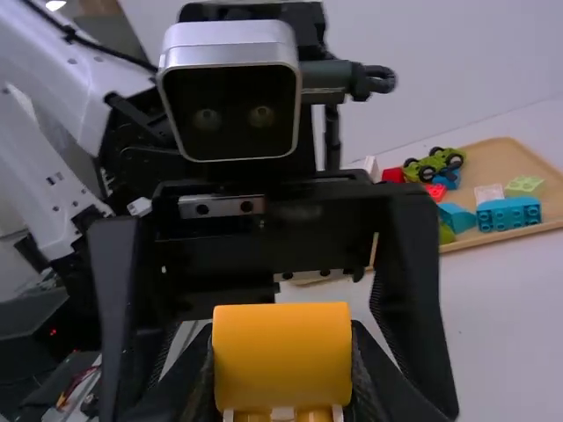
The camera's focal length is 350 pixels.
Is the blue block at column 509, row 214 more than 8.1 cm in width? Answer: No
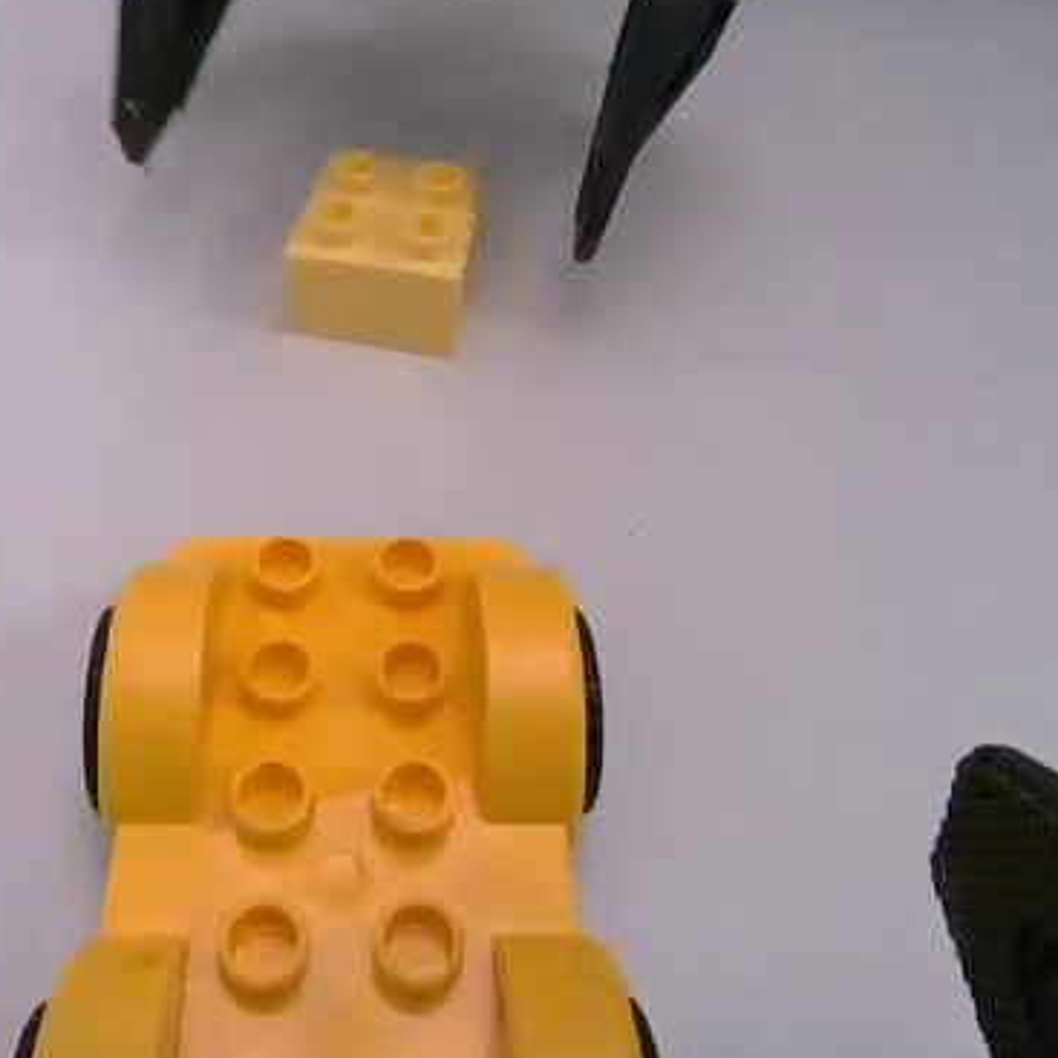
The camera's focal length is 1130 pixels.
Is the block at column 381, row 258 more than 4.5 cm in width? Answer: No
